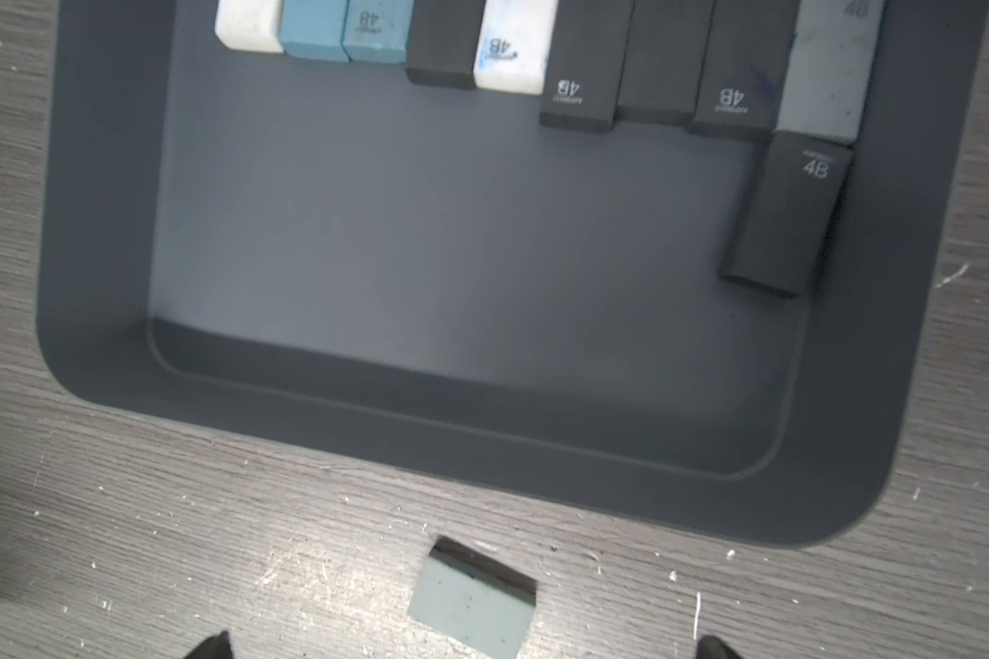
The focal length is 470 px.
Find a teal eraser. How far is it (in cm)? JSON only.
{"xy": [470, 611], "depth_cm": 17.8}
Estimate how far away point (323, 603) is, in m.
0.199
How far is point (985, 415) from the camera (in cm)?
15.3
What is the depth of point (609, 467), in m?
0.169
